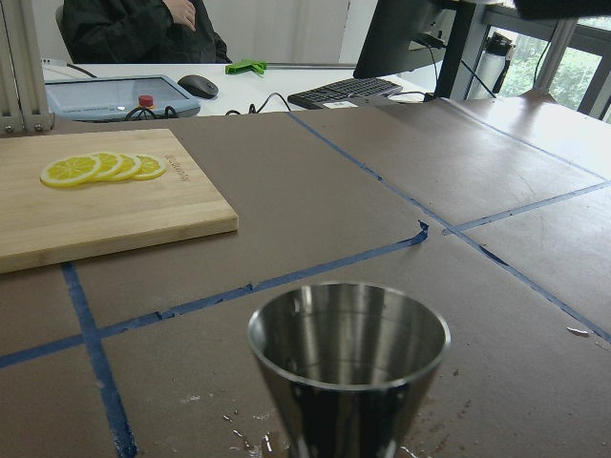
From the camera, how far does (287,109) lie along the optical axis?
1.125 m

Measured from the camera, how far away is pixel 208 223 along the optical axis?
1.425ft

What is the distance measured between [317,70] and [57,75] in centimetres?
79.0

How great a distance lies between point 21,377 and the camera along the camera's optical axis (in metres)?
0.283

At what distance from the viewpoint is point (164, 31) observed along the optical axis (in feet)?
4.630

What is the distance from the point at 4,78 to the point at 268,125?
0.357 meters

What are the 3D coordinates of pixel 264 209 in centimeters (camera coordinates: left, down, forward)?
(4.7, -2.5, 50.3)

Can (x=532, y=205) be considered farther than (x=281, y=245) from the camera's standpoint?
Yes

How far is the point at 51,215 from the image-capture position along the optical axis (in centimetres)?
40.2

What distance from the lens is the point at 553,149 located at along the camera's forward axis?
845mm

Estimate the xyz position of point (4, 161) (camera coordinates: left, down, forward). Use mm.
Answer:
(321, -74, 469)

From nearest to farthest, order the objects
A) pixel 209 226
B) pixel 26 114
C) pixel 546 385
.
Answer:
pixel 546 385 → pixel 209 226 → pixel 26 114

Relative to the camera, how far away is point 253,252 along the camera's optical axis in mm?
431

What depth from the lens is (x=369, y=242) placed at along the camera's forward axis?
476 mm

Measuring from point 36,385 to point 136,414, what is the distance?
0.222 feet

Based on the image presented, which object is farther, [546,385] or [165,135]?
[165,135]

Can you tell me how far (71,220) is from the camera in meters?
0.400

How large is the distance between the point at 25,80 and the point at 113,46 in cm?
91.7

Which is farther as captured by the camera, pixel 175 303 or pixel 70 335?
pixel 175 303

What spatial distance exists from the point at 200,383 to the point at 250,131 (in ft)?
1.539

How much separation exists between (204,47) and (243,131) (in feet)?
3.239

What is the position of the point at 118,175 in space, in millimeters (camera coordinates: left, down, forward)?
(197, -59, 467)

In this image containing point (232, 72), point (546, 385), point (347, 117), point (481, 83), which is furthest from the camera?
point (232, 72)
